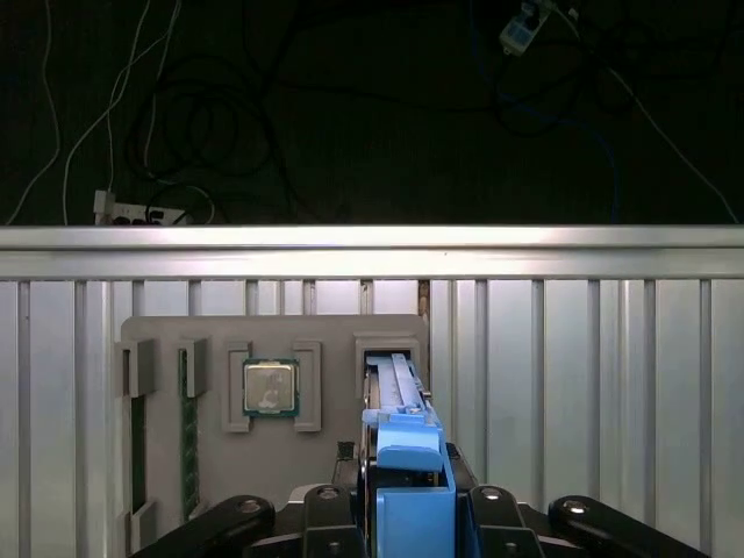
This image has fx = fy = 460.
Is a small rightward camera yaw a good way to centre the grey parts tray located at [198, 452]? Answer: No
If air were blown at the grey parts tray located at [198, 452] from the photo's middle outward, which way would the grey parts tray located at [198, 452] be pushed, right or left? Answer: Left
